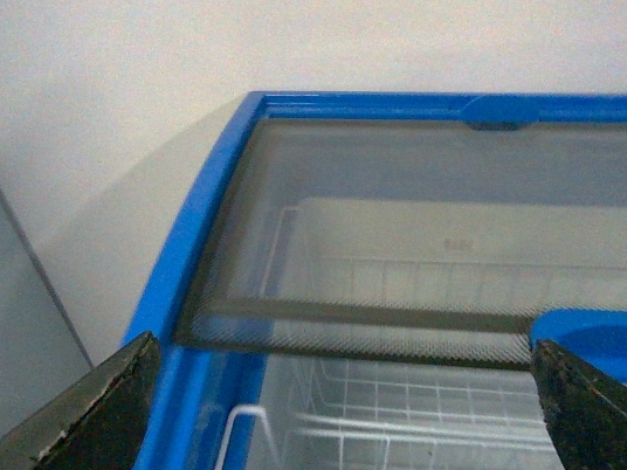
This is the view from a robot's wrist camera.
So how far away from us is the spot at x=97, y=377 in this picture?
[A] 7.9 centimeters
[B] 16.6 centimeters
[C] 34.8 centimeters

[A] 7.9 centimeters

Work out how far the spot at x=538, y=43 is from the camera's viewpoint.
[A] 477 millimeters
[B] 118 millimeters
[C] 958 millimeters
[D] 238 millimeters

[A] 477 millimeters

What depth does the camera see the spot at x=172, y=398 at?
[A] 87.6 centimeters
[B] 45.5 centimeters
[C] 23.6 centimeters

[C] 23.6 centimeters

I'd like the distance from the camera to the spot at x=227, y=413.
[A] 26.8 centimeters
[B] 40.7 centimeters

[A] 26.8 centimeters

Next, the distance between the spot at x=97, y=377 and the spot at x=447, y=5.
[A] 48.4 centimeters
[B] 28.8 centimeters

[A] 48.4 centimeters

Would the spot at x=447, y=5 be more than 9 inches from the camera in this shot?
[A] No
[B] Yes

[B] Yes

